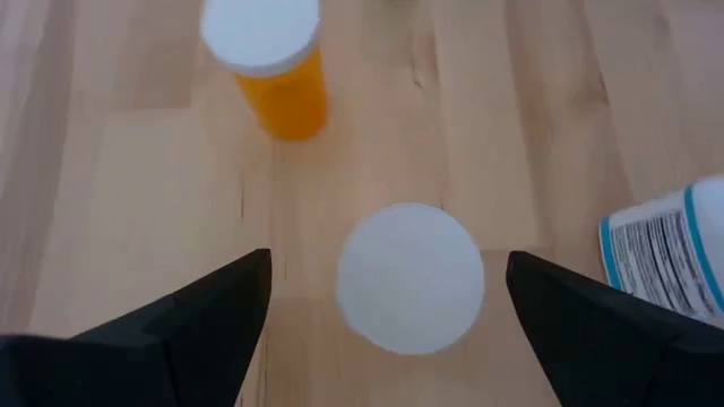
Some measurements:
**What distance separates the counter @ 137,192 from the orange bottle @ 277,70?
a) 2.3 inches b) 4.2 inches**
b

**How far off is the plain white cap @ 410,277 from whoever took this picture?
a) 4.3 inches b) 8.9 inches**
a

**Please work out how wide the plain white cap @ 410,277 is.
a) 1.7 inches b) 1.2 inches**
a

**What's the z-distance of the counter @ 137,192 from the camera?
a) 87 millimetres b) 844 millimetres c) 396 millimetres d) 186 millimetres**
d

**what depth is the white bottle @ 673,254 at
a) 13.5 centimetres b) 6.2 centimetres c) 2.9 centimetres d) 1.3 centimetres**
a

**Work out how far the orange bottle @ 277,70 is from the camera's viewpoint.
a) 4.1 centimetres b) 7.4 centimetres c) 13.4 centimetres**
c

